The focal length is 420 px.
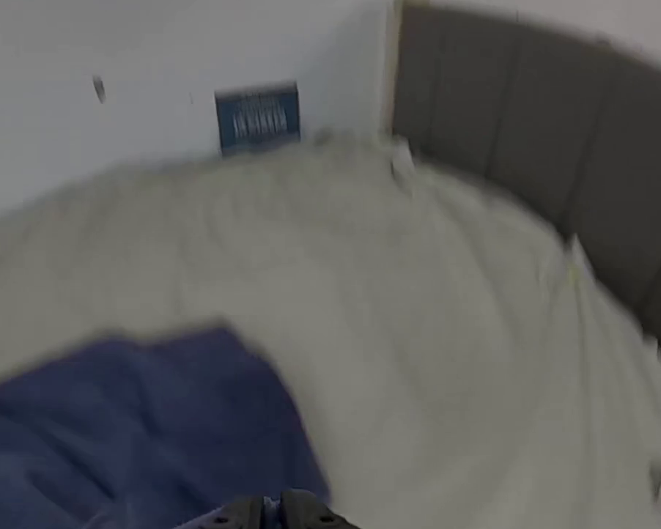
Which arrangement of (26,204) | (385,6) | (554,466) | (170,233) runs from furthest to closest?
1. (385,6)
2. (26,204)
3. (170,233)
4. (554,466)

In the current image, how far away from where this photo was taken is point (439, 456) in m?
0.294

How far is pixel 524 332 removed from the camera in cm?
39.5

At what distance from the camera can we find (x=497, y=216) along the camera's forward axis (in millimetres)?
543

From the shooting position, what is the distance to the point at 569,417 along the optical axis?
31.5cm

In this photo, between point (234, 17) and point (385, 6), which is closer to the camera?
point (234, 17)

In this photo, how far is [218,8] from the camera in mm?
684

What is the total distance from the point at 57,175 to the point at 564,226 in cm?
88.5

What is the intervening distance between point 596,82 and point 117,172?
797 mm

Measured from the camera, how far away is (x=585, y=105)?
0.426 meters

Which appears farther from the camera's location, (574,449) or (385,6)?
(385,6)

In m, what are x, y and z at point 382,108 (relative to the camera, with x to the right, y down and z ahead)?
(0.126, -0.364, 0.931)

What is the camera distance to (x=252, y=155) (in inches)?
31.22

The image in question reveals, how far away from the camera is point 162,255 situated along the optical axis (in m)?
0.498

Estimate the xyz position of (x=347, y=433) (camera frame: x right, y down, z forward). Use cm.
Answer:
(1.6, 13.2, 30.9)

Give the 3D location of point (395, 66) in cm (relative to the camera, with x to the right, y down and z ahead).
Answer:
(14.0, -41.1, 80.5)

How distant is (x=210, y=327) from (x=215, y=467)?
0.510 ft

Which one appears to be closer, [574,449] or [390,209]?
[574,449]

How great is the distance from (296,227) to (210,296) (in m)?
0.163

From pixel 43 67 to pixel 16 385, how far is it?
610mm

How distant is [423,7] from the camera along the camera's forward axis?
0.675m

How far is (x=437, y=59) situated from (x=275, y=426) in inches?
25.63

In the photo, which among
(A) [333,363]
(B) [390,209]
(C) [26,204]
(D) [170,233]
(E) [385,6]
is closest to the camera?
(A) [333,363]
